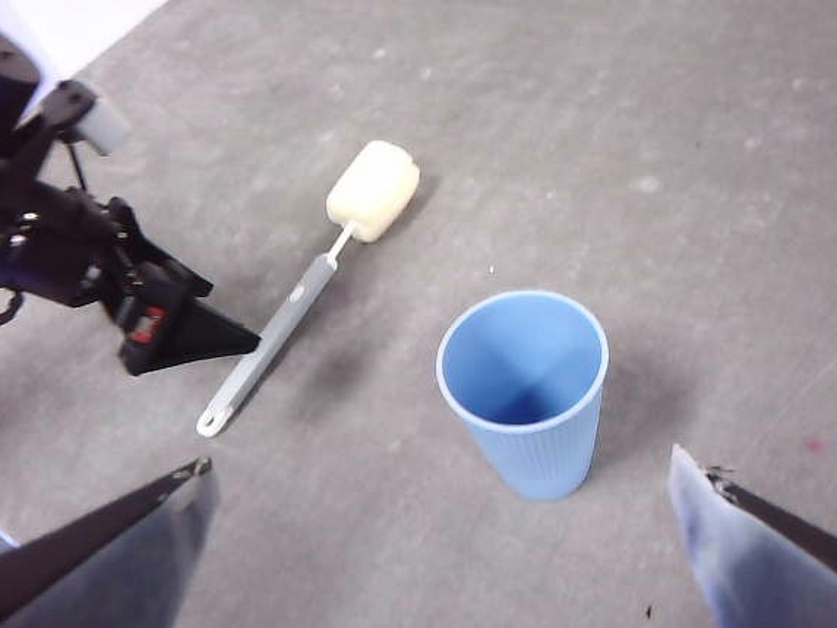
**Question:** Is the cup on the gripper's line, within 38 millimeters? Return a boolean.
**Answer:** False

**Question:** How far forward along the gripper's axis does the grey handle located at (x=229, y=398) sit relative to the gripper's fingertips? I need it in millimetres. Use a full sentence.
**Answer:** In the pointing direction, the distance still to close between the jaws and the grey handle is 304 millimeters.

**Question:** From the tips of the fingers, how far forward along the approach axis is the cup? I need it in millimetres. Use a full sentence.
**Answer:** The cup lies ahead of the gripper tips, along the gripper axis, by 219 millimeters.

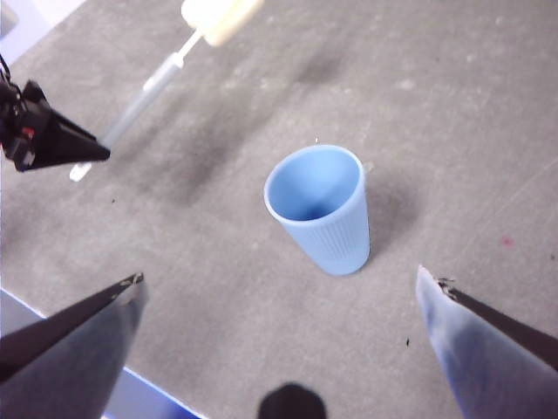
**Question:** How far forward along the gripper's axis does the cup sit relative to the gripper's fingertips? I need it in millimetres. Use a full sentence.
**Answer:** In the pointing direction, the distance still to close between the jaws and the cup is 214 millimeters.

